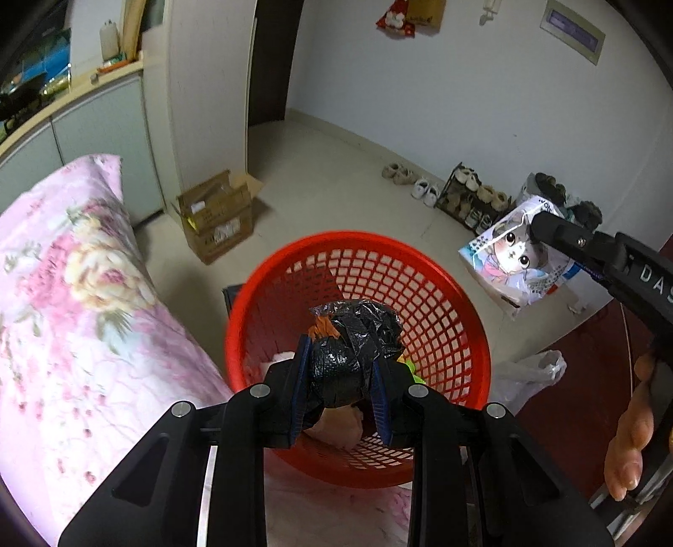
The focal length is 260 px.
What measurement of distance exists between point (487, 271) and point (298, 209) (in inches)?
47.22

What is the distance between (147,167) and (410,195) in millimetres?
1465

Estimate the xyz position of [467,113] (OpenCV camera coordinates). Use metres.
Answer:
(0.807, -1.021, 1.203)

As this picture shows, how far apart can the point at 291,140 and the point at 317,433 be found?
1933 mm

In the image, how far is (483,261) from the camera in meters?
0.131

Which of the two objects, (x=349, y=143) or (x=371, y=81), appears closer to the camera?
(x=371, y=81)

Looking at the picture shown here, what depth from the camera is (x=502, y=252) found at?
0.127 metres

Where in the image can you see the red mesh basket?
(425, 303)

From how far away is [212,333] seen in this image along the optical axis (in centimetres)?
80.7

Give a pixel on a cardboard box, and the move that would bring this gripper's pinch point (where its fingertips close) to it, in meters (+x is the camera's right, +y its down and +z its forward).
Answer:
(217,215), offset (-0.429, -0.268, 0.718)

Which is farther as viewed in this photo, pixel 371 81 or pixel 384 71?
pixel 371 81

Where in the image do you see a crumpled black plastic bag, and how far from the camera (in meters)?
(356, 341), 0.115 meters

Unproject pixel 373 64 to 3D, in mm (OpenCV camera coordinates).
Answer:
(254, -1477, 1311)

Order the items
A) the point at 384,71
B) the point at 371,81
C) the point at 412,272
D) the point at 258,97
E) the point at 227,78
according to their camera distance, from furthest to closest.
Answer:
the point at 258,97 > the point at 371,81 > the point at 384,71 > the point at 227,78 > the point at 412,272

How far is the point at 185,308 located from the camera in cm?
83.4

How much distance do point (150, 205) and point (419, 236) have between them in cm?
136.5

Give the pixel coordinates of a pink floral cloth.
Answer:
[84,295]

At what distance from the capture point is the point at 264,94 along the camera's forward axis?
164.6 centimetres

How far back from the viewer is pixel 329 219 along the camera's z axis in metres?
1.245

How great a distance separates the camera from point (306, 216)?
1227mm

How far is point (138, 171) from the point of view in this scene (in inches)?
31.31

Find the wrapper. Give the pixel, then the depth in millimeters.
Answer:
(515, 257), 123 millimeters
